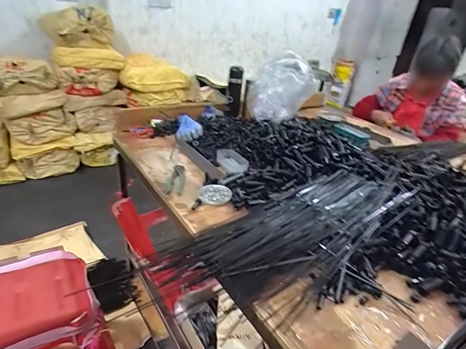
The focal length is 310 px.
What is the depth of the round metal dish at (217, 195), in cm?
85.4
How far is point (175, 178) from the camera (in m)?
0.91
